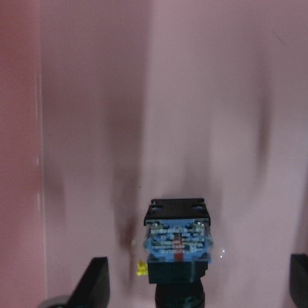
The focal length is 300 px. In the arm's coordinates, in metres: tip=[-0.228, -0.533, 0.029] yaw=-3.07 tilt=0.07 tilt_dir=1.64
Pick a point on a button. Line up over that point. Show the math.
Button: pixel (178, 240)
Spot straight below the gripper: (197, 262)
Error right in the picture ≈ -0.010 m
Error up in the picture ≈ 0.015 m
Picture right, in the arm's axes = (cos(yaw), sin(yaw)) = (cos(-3.07), sin(-3.07)) = (-0.997, -0.072)
Picture up, in the arm's axes = (-sin(yaw), cos(yaw)) = (0.072, -0.997)
Move = error right · picture right + error up · picture up = -0.010 · (-0.997, -0.072) + 0.015 · (0.072, -0.997) = (0.011, -0.014) m
Goal = tip + move = (-0.228, -0.533) + (0.011, -0.014) = (-0.217, -0.547) m
Length of the move = √(0.011² + (-0.014)²) = 0.018 m
Lined up before the move (within 0.02 m)? 0.018 < 0.02, so yes
